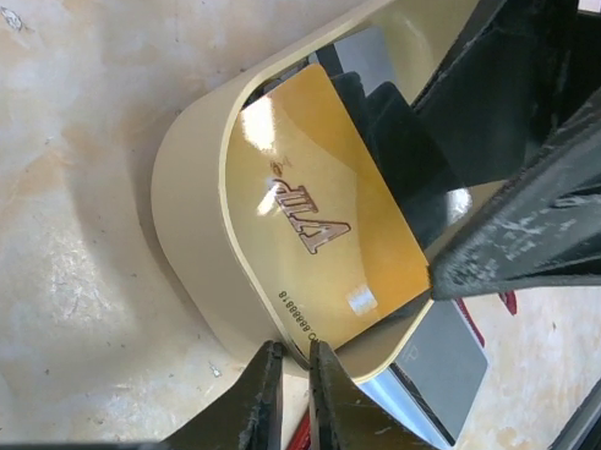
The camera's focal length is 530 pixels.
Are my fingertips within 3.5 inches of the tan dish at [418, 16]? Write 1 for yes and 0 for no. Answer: 0
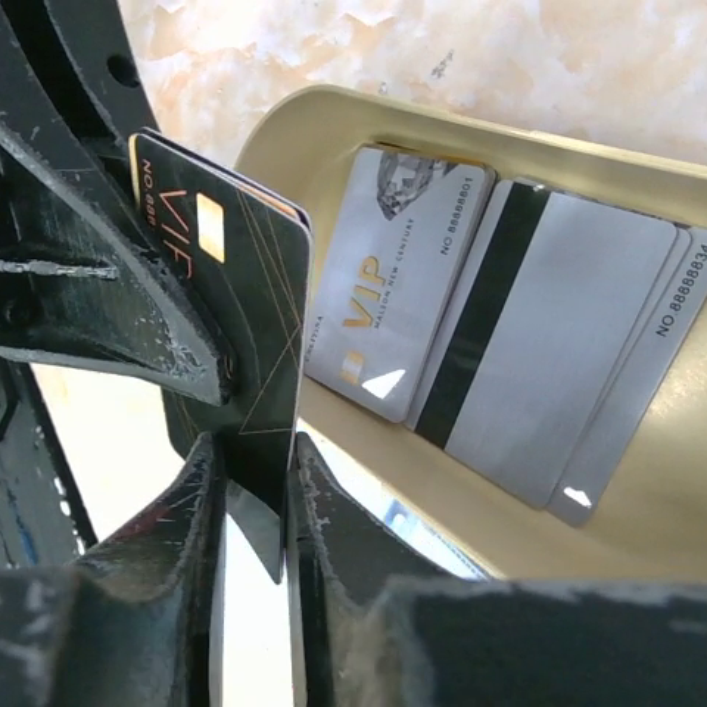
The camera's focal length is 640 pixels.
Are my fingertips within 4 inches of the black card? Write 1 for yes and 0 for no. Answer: 1
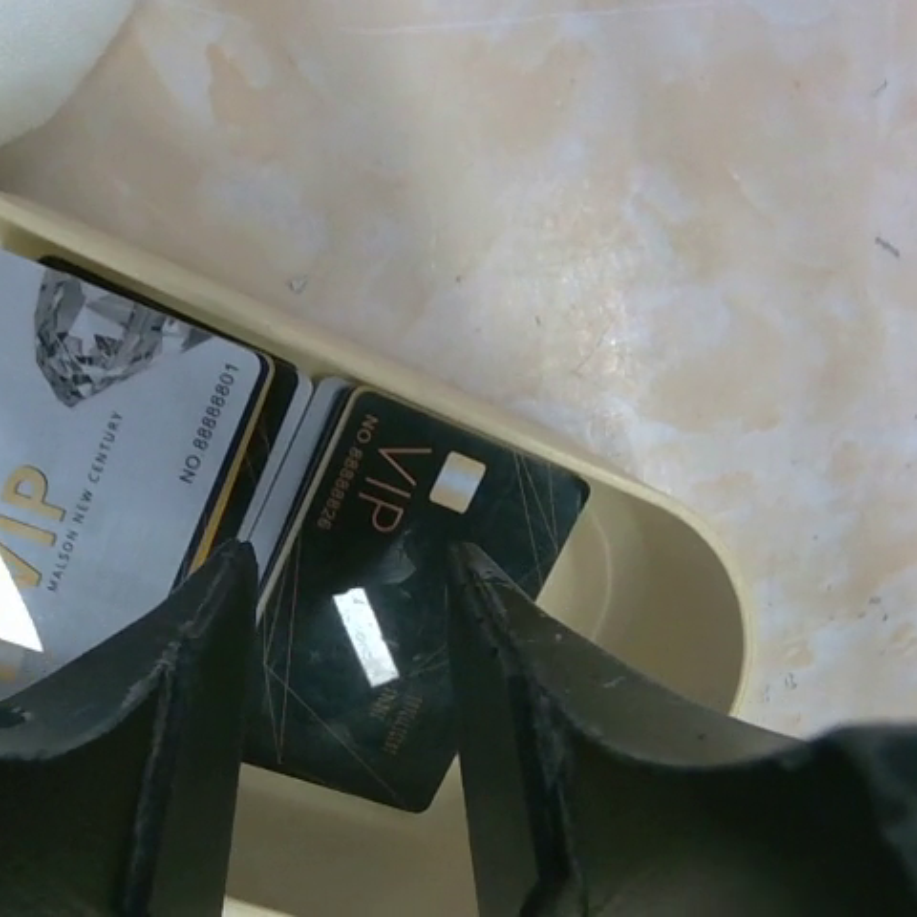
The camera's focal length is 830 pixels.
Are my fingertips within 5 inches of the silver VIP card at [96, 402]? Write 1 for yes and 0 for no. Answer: 1
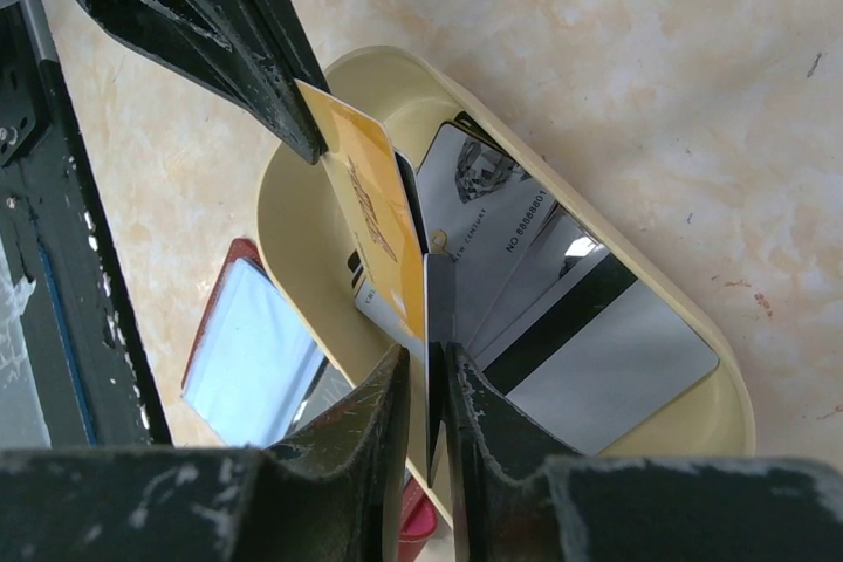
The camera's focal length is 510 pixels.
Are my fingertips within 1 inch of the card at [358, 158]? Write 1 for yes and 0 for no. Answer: 0
